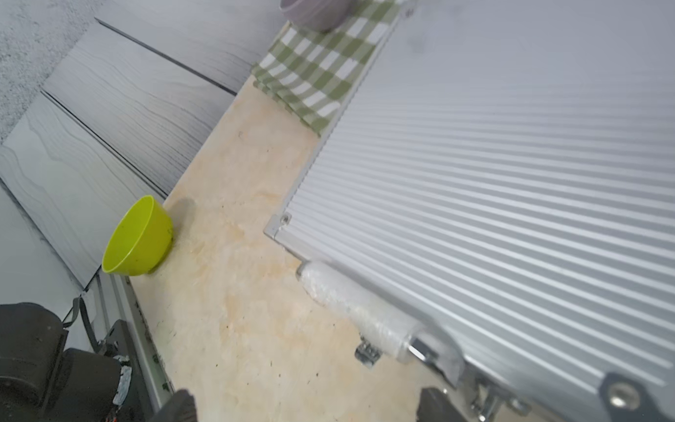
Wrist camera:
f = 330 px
(1) Camera distance of point column 233, row 126?
1) 5 centimeters
2) 51 centimeters
3) 11 centimeters
4) 24 centimeters
Solution: 2
(2) Let me know the depth of point column 69, row 146.
1) 15 centimeters
2) 27 centimeters
3) 48 centimeters
4) 9 centimeters
Solution: 3
(3) Say whether point column 572, row 364 is located less than 5 centimeters from the camera that shot this.
1) No
2) Yes
Solution: 1
